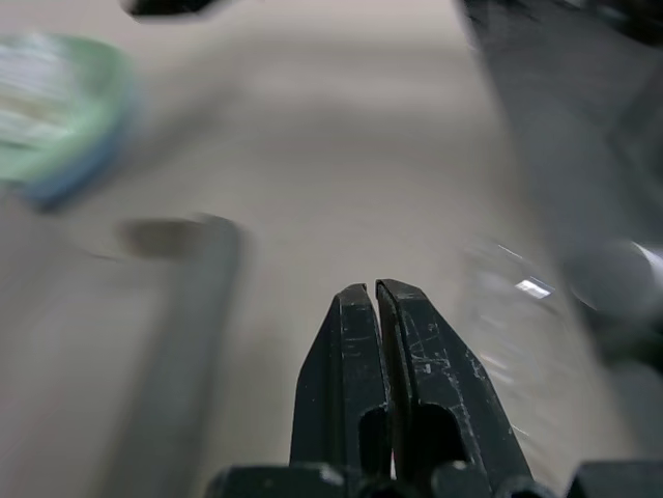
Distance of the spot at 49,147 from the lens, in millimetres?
Roughly 243 millimetres.
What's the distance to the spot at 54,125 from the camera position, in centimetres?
Roughly 25.8 centimetres.
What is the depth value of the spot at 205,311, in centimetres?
Roughly 16.2 centimetres.
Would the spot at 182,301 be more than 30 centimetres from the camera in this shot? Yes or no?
No.
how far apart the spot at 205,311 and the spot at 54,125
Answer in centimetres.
Roughly 19.1 centimetres.
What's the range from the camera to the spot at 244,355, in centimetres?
Roughly 16.4 centimetres.
